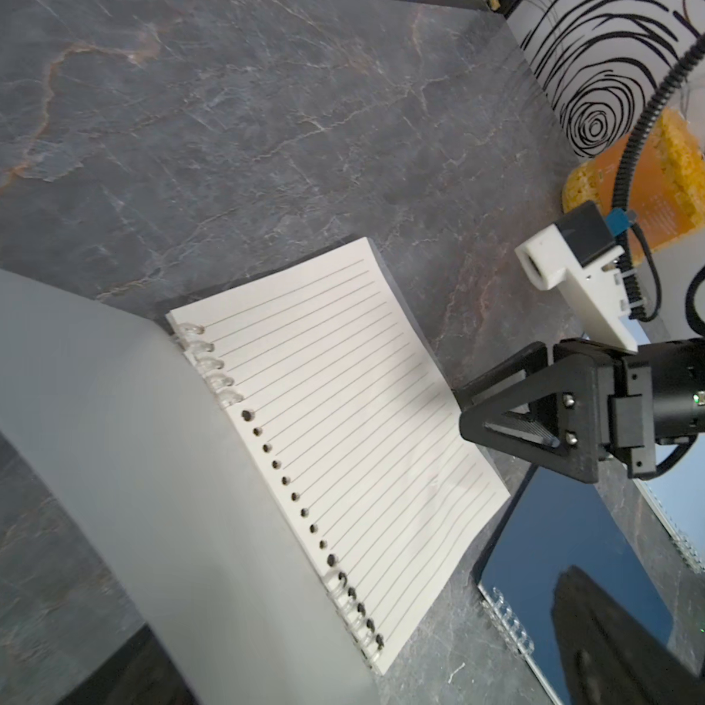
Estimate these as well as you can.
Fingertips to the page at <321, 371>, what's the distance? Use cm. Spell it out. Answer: Sixteen centimetres
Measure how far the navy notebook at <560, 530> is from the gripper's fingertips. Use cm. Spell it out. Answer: Twenty-seven centimetres
